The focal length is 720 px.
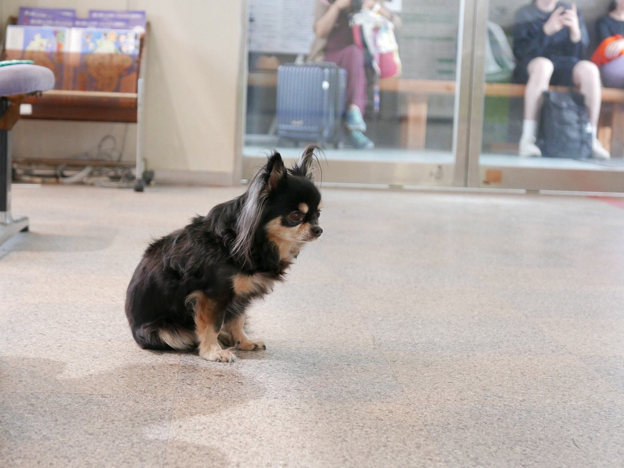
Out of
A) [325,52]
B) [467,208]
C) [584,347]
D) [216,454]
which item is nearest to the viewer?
[216,454]

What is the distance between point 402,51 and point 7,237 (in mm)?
3807

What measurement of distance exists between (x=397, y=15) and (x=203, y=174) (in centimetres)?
205

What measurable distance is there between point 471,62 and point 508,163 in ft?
2.89

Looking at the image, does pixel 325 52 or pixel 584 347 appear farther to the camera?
pixel 325 52

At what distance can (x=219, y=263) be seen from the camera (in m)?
1.73

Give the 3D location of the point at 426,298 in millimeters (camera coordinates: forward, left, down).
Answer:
(2549, -407, 229)

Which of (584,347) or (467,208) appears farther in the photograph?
(467,208)

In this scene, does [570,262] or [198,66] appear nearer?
[570,262]

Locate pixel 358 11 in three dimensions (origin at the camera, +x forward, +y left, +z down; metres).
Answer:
(5.84, -0.38, -1.81)

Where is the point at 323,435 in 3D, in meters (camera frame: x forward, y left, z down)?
(1.40, -0.02, 0.39)

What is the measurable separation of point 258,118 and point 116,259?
10.5 ft

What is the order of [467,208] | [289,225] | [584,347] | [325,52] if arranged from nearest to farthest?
[289,225] < [584,347] < [467,208] < [325,52]

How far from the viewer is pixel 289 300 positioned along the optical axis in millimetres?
2459

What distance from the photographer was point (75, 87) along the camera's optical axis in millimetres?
5087

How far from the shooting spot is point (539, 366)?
6.14ft

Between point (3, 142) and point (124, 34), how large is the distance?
7.22 feet

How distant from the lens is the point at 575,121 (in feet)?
19.7

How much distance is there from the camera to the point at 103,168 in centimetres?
543

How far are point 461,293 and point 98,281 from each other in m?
1.31

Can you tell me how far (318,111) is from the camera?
5.91m

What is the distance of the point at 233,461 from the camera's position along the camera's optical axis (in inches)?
50.1

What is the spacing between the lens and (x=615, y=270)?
3062mm
